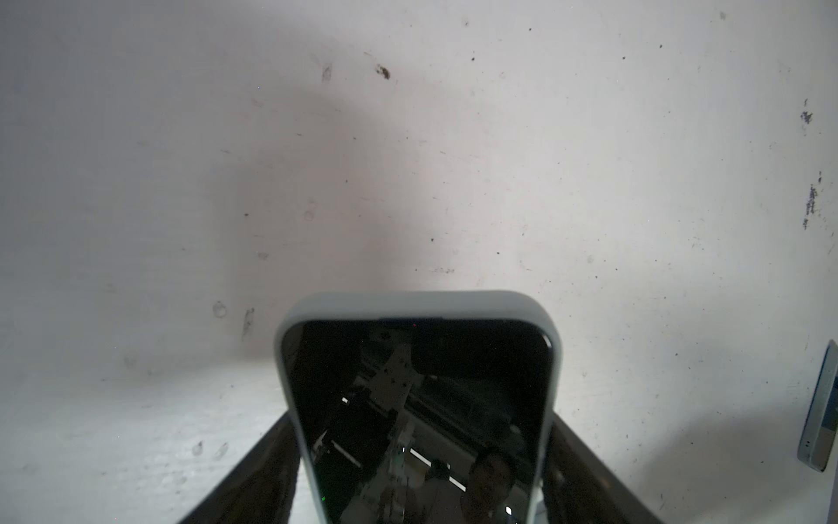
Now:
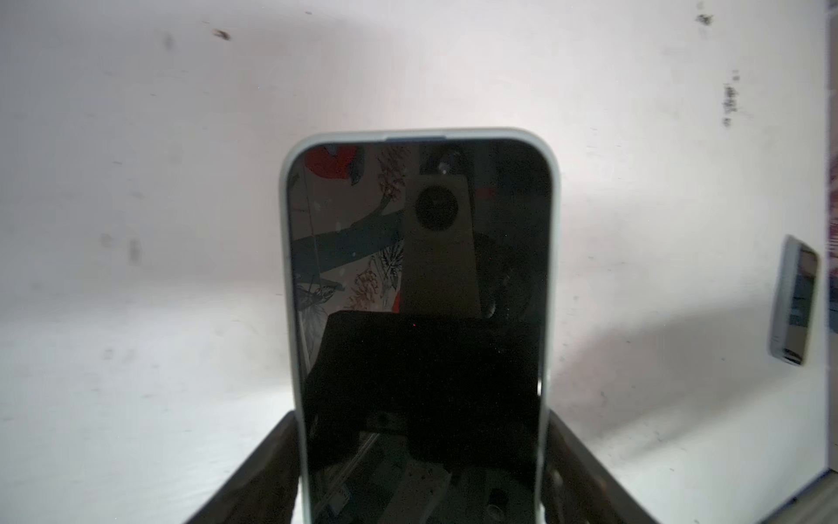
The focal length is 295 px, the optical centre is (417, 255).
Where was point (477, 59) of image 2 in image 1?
[618, 133]
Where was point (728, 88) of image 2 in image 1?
[812, 189]
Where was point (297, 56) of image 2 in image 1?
[455, 108]
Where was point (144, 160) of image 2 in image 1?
[279, 214]
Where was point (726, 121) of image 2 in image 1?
[805, 222]
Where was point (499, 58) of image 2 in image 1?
[637, 134]
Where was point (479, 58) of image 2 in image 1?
[620, 132]
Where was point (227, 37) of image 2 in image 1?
[388, 75]
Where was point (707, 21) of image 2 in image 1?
[808, 119]
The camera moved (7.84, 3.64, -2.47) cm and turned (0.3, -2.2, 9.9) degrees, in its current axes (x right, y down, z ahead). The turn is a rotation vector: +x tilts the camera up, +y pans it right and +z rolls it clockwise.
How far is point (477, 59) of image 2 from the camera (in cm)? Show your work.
Match in image 1: (618, 133)
Lens distortion: small, but non-square pixels can throw off triangulation
Estimated depth ≈ 20.8 cm
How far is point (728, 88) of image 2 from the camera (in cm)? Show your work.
Match in image 1: (812, 189)
Lens distortion: small, but non-square pixels can throw off triangulation
Estimated depth ≈ 33.8 cm
